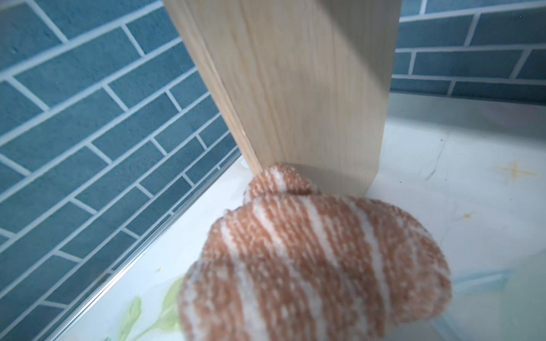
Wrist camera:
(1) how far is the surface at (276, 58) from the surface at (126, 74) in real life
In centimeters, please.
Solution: 28
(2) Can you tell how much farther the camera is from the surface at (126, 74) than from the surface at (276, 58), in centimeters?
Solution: 18
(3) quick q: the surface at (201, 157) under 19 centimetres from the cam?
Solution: nope
